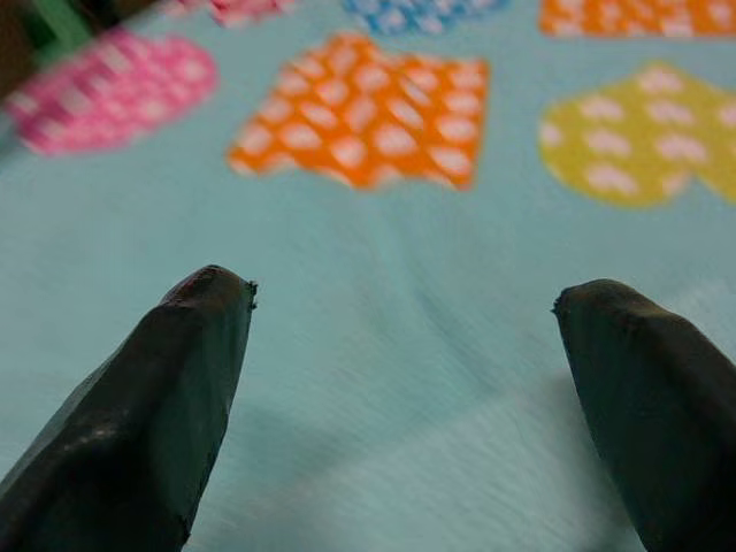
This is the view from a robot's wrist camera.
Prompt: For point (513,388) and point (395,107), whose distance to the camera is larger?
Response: The farther one is point (395,107).

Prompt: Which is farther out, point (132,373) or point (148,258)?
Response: Point (148,258), I'd say.

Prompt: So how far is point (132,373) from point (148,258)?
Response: They're about 14.8 cm apart.

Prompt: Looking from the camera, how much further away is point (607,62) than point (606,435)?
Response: The gap is 18.0 cm.

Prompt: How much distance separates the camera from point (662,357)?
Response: I'd say 6.8 cm.

